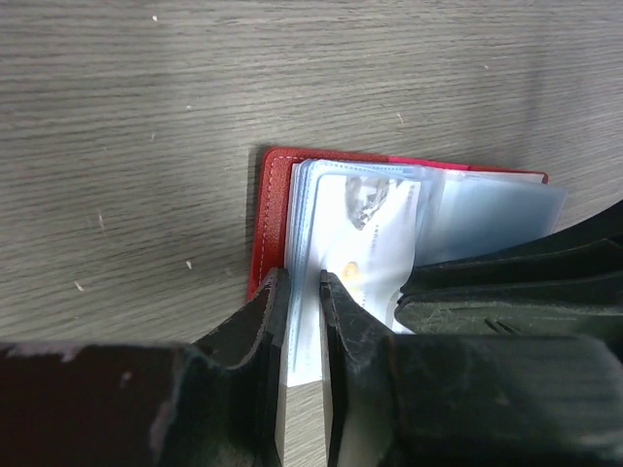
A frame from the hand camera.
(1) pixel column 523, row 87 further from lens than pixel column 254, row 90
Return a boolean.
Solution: true
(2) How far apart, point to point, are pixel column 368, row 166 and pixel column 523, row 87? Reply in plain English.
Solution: My estimate is 10.6 cm.
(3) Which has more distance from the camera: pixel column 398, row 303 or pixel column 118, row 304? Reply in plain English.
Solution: My answer is pixel column 398, row 303.
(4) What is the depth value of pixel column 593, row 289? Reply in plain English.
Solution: Roughly 13.4 cm.
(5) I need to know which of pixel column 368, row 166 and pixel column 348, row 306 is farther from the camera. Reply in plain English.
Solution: Looks like pixel column 368, row 166.
